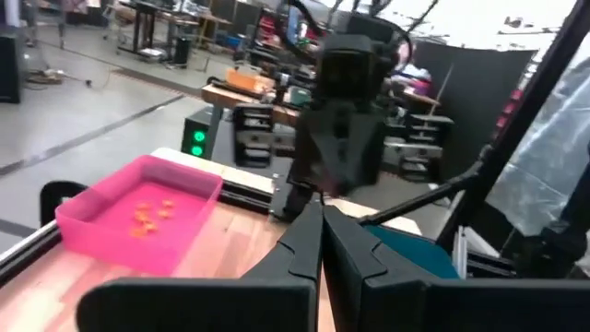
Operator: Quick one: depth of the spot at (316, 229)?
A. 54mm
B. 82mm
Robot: B. 82mm
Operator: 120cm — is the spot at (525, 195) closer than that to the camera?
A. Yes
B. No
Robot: B. No
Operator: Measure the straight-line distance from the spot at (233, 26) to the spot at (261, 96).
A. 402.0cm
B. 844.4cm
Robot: A. 402.0cm
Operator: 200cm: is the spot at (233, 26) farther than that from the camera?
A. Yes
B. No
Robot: A. Yes
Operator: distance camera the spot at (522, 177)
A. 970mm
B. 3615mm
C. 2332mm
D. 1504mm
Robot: C. 2332mm
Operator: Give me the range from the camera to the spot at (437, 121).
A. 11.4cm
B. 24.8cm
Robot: B. 24.8cm
